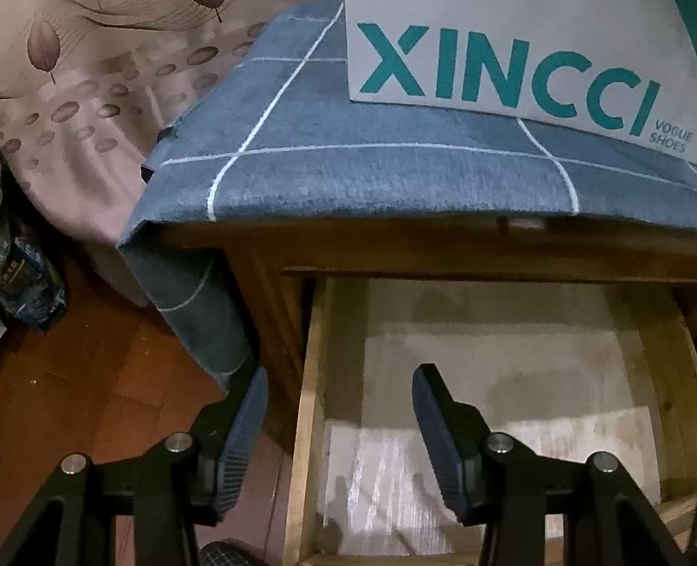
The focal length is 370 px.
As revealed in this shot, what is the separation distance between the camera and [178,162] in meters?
0.142

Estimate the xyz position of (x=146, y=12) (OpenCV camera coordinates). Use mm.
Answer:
(-243, -326, 309)

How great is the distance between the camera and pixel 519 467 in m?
0.067

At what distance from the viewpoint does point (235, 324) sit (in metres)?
0.270

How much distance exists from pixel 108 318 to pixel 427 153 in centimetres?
76.6

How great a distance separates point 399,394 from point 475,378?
0.070m

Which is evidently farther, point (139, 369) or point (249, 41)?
point (139, 369)

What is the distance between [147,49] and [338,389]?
0.454m

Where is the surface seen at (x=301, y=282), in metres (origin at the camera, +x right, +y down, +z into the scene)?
(-0.034, 0.000, 0.270)

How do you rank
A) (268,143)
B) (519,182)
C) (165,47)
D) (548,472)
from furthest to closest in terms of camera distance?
(165,47) → (268,143) → (519,182) → (548,472)

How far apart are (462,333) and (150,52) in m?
0.490

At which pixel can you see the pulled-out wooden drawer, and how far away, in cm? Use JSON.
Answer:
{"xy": [306, 428], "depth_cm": 22.7}

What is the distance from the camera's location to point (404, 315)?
1.155 feet

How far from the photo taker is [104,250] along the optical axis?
55.9cm

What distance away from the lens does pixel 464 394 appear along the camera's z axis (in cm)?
30.3

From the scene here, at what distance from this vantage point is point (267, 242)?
0.485 feet

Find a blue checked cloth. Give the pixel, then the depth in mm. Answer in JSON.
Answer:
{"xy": [345, 157], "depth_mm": 126}

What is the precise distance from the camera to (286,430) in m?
0.537

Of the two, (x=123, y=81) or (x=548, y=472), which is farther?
(x=123, y=81)
